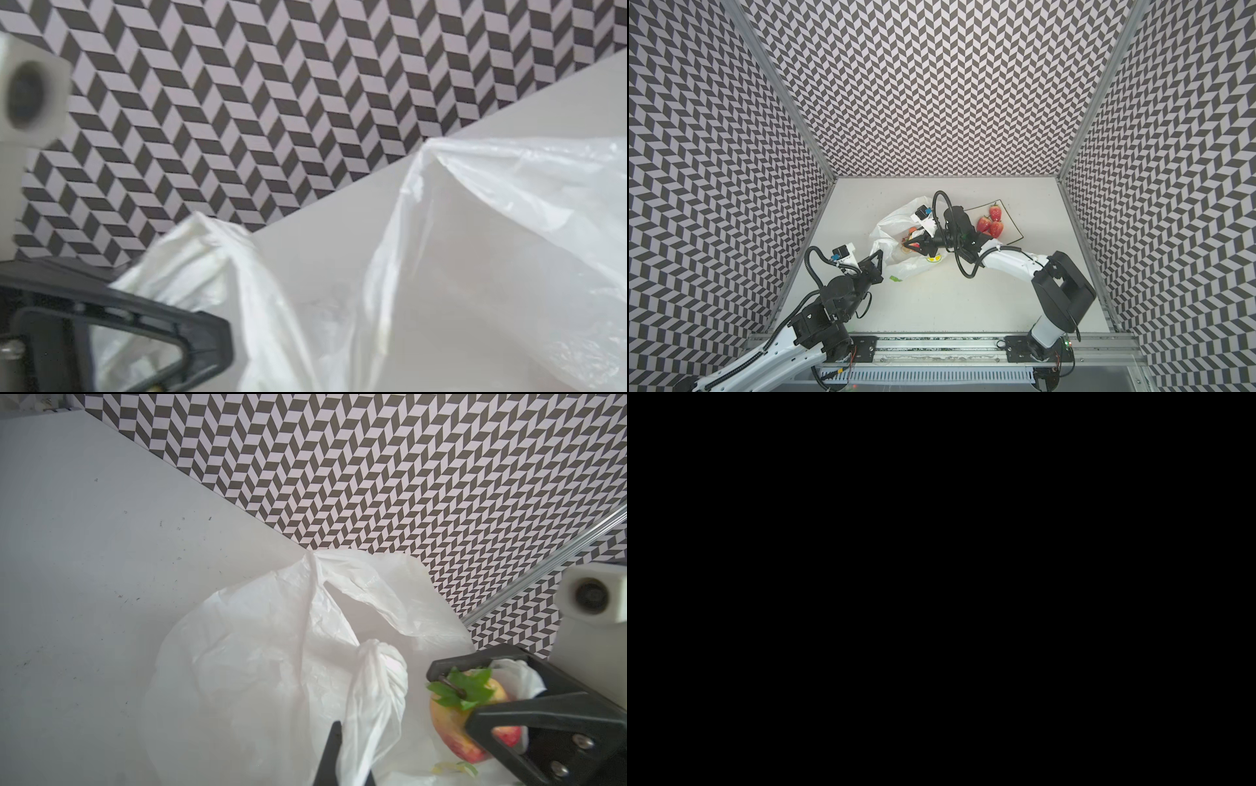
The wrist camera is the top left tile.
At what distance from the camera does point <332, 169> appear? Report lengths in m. 0.610
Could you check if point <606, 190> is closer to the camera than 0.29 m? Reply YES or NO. YES.
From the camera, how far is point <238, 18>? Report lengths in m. 0.514
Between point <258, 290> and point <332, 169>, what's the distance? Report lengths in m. 0.455
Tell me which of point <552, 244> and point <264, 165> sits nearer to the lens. point <552, 244>
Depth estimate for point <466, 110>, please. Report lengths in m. 0.610
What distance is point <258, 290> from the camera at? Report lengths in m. 0.161
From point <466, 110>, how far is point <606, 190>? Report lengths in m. 0.492
